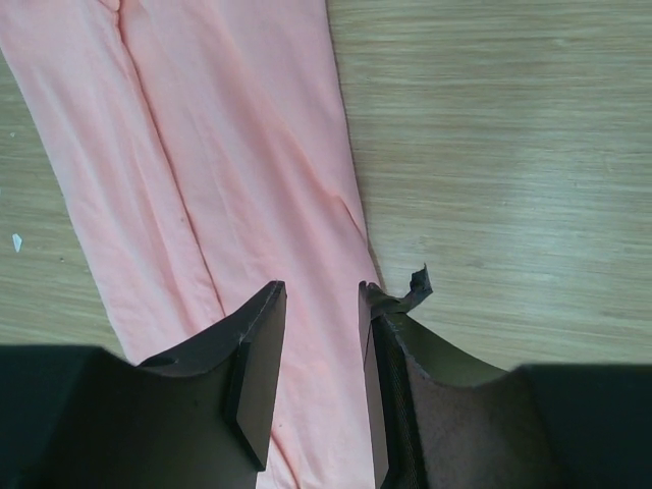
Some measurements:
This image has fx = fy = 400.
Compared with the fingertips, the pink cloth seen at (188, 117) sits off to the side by 91 mm left.
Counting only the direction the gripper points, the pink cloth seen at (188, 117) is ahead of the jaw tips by 154 mm.
